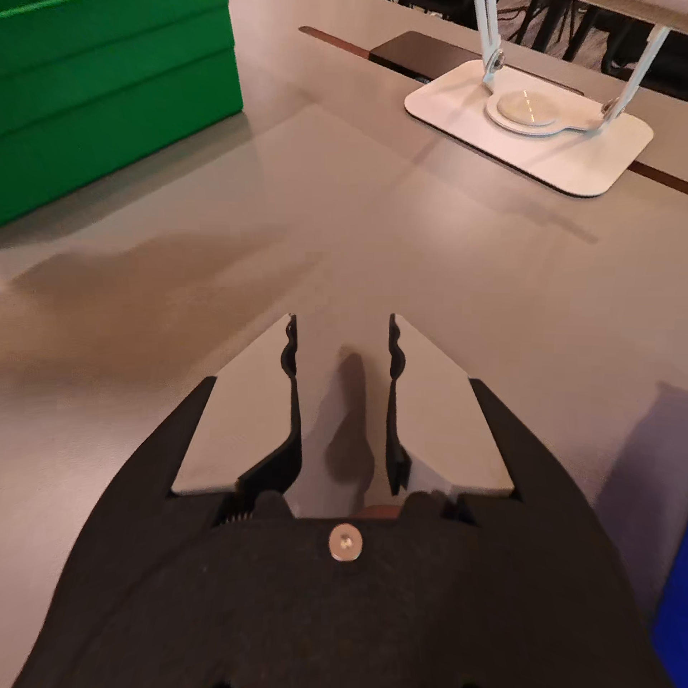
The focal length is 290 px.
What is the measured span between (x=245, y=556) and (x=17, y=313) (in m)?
0.264

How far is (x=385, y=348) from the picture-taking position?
0.628 feet

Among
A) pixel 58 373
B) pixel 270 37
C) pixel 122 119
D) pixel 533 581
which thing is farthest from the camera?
pixel 270 37

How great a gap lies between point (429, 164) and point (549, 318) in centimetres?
18.2

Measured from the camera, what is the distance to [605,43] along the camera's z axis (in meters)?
2.135

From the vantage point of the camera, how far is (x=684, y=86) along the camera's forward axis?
118.1cm

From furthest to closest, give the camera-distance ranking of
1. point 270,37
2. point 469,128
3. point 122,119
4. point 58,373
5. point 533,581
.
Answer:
point 270,37 → point 469,128 → point 122,119 → point 58,373 → point 533,581

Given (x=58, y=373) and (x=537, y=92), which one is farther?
(x=537, y=92)

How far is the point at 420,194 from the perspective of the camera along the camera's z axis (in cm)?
26.0

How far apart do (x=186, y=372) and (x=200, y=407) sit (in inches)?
4.59

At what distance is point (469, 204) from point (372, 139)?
0.414ft

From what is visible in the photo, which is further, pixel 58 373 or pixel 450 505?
pixel 58 373

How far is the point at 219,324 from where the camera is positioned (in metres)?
0.197

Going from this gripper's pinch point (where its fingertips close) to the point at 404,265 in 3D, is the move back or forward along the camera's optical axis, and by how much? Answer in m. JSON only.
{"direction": "forward", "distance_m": 0.070}

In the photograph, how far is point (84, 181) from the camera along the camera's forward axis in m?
0.253

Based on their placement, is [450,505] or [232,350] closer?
[450,505]

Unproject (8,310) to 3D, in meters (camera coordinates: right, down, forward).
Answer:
(-0.231, -0.023, 0.199)

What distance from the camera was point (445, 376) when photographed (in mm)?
94

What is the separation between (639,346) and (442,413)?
20.6 centimetres

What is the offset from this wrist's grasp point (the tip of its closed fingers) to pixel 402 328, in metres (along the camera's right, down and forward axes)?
(0.025, 0.008, -0.033)

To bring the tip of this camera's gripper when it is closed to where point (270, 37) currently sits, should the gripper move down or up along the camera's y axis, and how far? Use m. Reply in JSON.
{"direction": "up", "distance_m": 0.408}

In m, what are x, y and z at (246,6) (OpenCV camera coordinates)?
(-0.150, -0.518, 0.444)

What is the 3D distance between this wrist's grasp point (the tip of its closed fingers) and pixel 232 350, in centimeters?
8.4

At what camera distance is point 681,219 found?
0.249 meters

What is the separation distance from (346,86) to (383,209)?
8.33 inches

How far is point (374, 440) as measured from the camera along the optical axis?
16.5 cm

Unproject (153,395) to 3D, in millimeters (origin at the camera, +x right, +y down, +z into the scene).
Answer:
(-116, 31, 175)
